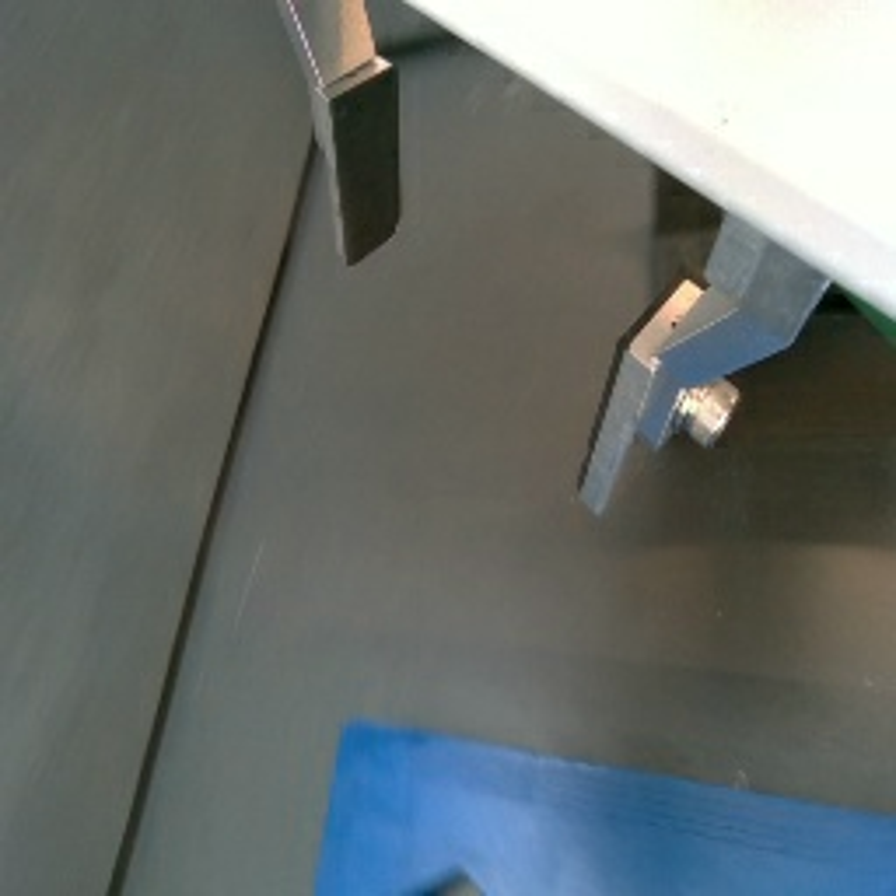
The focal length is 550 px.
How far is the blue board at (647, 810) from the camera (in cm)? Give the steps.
Actual span ~ 13.2 cm
Edge pixels: (330, 810), (838, 810)
Apparent span = 838 - 330 = 508 px
Distance from the camera = focal length * actual span / apparent span = 550 * 13.2 / 508 = 14.3 cm
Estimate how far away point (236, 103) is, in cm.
32.8
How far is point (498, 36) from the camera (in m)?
0.083
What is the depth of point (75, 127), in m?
0.271
